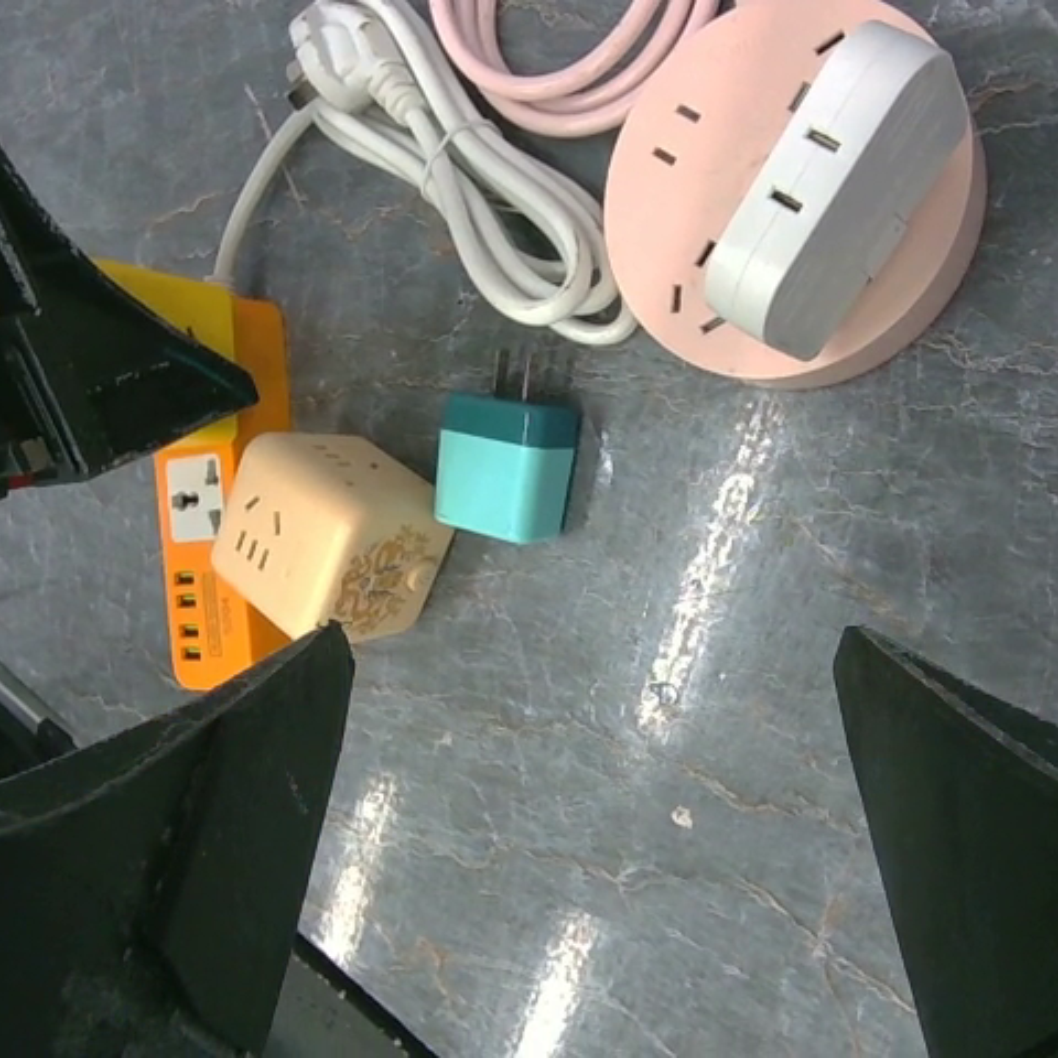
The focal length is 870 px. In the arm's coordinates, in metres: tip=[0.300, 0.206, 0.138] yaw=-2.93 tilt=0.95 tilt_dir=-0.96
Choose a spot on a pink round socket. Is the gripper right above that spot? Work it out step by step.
Pink round socket: at (708, 166)
Spot straight below the gripper: (800, 591)
Offset right in the picture ≈ -0.015 m
Offset up in the picture ≈ 0.119 m
Picture right, in the arm's axes = (cos(yaw), sin(yaw)) = (cos(-2.93), sin(-2.93)) = (-0.978, -0.210)
Picture up, in the arm's axes = (-sin(yaw), cos(yaw)) = (0.210, -0.978)
Move = offset right × picture right + offset up × picture up = -0.015 × (-0.978, -0.210) + 0.119 × (0.210, -0.978) = (0.040, -0.113) m
Goal = tip + move = (0.300, 0.206) + (0.040, -0.113) = (0.340, 0.093) m
Length of the move = √(0.040² + (-0.113)²) = 0.120 m
Lined up (within 0.02 m)? 0.120 ≥ 0.02, so no
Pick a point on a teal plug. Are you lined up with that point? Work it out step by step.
Teal plug: at (508, 466)
Spot straight below the gripper: (800, 591)
Offset right in the picture ≈ -0.087 m
Offset up in the picture ≈ 0.039 m
Picture right, in the arm's axes = (cos(yaw), sin(yaw)) = (cos(-2.93), sin(-2.93)) = (-0.978, -0.210)
Picture up, in the arm's axes = (-sin(yaw), cos(yaw)) = (0.210, -0.978)
Move = offset right × picture right + offset up × picture up = -0.087 × (-0.978, -0.210) + 0.039 × (0.210, -0.978) = (0.093, -0.020) m
Goal = tip + move = (0.300, 0.206) + (0.093, -0.020) = (0.393, 0.186) m
Length of the move = √(0.093² + (-0.020)²) = 0.095 m
Lined up (within 0.02 m)? 0.095 ≥ 0.02, so no
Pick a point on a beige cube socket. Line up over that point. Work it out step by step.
Beige cube socket: at (320, 541)
Spot straight below the gripper: (800, 591)
Offset right in the picture ≈ -0.139 m
Offset up in the picture ≈ 0.016 m
Picture right, in the arm's axes = (cos(yaw), sin(yaw)) = (cos(-2.93), sin(-2.93)) = (-0.978, -0.210)
Picture up, in the arm's axes = (-sin(yaw), cos(yaw)) = (0.210, -0.978)
Move = offset right × picture right + offset up × picture up = -0.139 × (-0.978, -0.210) + 0.016 × (0.210, -0.978) = (0.139, 0.014) m
Goal = tip + move = (0.300, 0.206) + (0.139, 0.014) = (0.439, 0.220) m
Length of the move = √(0.139² + 0.014²) = 0.140 m
Lined up before moving (within 0.02 m)? 0.140 ≥ 0.02, so no
